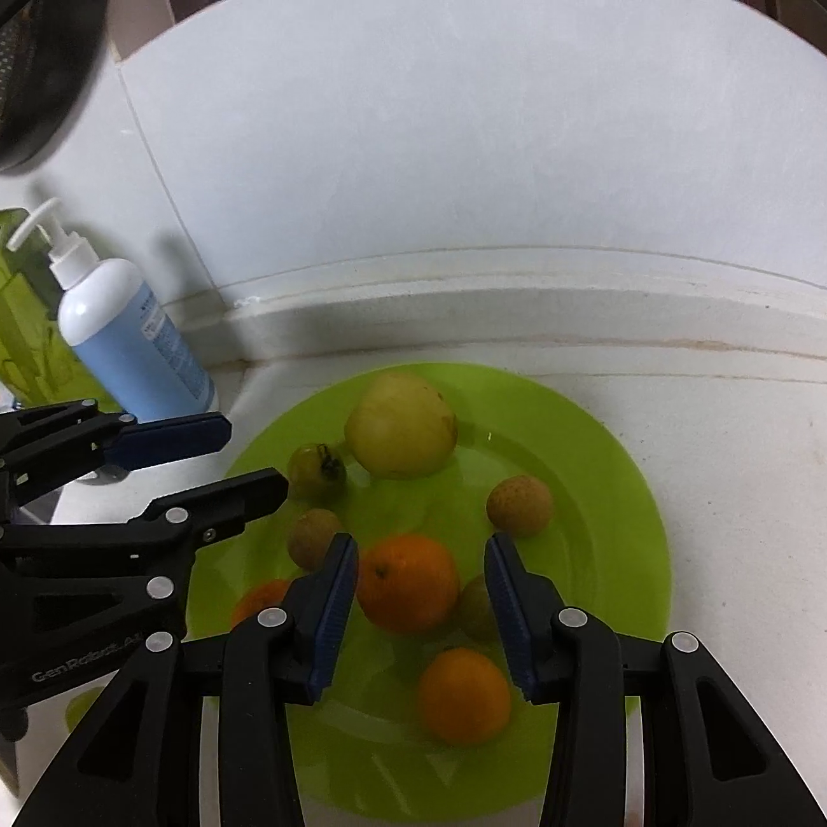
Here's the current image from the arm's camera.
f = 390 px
> Which direction, right or left as seen in the image, should the green fruit at 403,429 be nudged to get it closer to the dish soap bottle at 113,320?
left
> Which thirds line could the dish soap bottle at 113,320 reach without crossing the centre of the frame: right or left?
left
> Would it be correct to say the green fruit at 403,429 sits farther from the lens than the small orange at 463,693?
yes
> If the photo were rotated 90 degrees clockwise, which would be further right: the dish soap bottle at 113,320 or the small orange at 463,693?
the dish soap bottle
